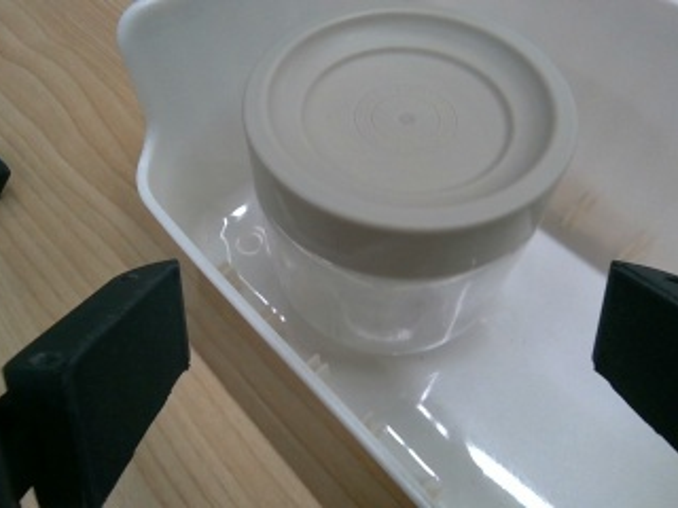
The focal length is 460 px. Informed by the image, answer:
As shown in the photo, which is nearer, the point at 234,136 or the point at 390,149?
the point at 390,149

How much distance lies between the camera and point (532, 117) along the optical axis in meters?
0.108

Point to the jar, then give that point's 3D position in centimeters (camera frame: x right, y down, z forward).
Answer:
[399, 180], at (1.4, -1.6, 10.2)

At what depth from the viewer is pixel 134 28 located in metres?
0.130

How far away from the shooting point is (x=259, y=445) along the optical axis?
154 millimetres

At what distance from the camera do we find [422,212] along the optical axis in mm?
91

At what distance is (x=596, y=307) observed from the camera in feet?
0.573

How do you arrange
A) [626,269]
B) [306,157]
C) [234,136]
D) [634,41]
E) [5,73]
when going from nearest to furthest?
[626,269], [306,157], [634,41], [234,136], [5,73]

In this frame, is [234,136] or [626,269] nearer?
[626,269]

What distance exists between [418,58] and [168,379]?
10.1cm

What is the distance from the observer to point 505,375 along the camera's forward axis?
0.162m

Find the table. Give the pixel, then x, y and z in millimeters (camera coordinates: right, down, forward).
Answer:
[15,244], at (-138, -4, 198)

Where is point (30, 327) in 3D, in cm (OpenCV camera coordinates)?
(-11.8, 2.8, 17.8)

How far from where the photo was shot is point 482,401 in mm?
157

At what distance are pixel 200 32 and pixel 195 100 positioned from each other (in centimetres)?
2.2

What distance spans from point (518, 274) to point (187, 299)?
0.132 metres

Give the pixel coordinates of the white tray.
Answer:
[179, 227]

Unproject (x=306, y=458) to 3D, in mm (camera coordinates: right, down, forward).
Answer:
(-11, 67, 152)

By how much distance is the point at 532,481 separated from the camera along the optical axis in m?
0.144

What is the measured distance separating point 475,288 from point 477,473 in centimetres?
6.6
